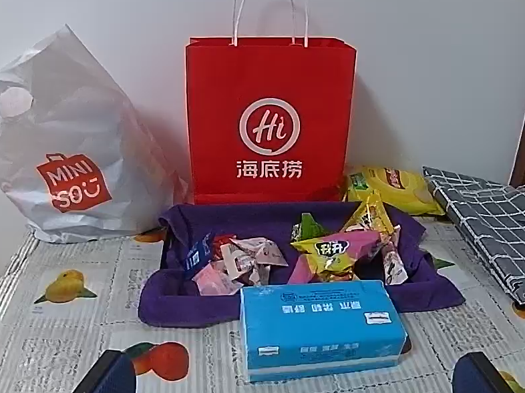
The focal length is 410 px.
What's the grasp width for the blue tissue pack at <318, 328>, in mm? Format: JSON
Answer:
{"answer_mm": 93}
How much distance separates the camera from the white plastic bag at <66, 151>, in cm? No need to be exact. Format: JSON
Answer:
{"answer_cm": 46}
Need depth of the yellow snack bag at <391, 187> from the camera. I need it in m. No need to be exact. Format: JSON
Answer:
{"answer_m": 0.68}
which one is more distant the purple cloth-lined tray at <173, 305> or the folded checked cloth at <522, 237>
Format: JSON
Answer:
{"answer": "folded checked cloth"}
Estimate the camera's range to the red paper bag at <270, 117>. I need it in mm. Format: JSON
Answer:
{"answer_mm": 548}
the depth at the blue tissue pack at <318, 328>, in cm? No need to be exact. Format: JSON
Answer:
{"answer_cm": 38}
